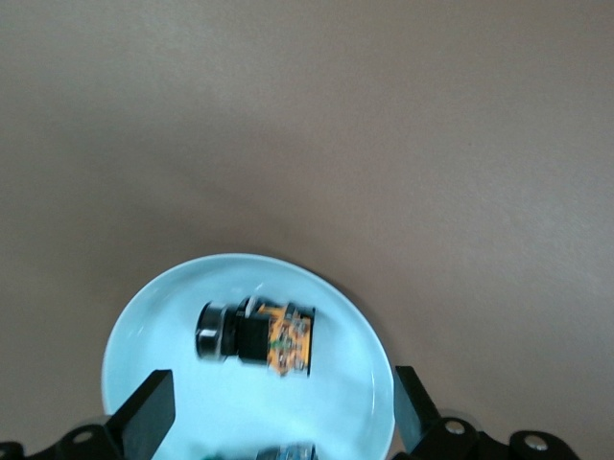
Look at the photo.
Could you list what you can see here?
I can see a pale blue plate, a black and orange component lying on it, part of another object at the bottom edge, two black gripper fingers and a plain brownish-grey surface.
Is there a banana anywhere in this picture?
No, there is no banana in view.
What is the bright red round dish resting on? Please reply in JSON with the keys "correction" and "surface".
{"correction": "the round dish is pale blue, not bright red", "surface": "a plain brownish-grey surface"}
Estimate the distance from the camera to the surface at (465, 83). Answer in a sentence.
Measured from the camera, the surface at (465, 83) is 206 mm away.
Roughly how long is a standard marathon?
About 42 kilometres
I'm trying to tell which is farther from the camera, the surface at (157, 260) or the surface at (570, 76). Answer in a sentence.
Ranking the surface at (157, 260) and the surface at (570, 76) by depth, the farther comes out as the surface at (157, 260).
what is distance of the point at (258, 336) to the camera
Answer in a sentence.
The point at (258, 336) is at a depth of 214 mm.
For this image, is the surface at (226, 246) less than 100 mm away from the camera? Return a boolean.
false
